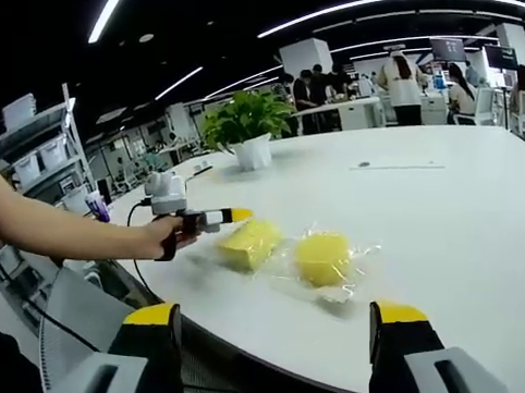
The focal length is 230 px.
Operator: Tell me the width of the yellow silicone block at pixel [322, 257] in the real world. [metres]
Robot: Around 0.072 m.
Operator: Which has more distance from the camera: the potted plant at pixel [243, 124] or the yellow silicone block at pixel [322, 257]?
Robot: The potted plant.
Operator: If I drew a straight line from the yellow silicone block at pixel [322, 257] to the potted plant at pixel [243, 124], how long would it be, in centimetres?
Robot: Around 65.8 cm.
